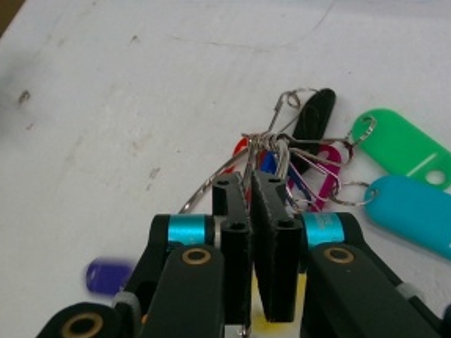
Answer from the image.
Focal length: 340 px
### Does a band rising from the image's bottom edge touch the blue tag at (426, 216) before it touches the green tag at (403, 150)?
Yes

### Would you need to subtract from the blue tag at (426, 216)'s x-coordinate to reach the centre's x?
Yes

